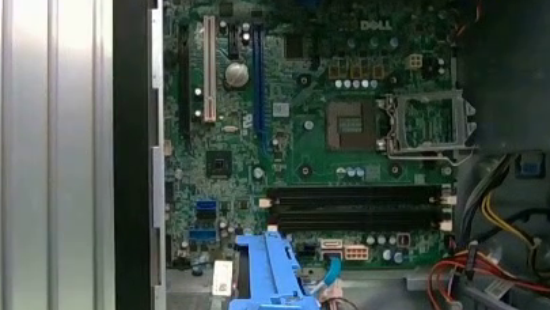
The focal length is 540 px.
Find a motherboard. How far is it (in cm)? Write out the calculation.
Position in the image: (317, 116)
Opposite edges: (316, 261), (318, 1)
Span in pixels = sqrt((318 - 316)^2 + (261 - 1)^2) = 260 px
Real span ≈ 21.5 cm
Distance = focal length * real span / span in pixels = 540 * 21.5 / 260 = 44.7 cm
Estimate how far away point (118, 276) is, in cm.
28.7
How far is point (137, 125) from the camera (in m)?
0.290
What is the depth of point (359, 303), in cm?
45.5
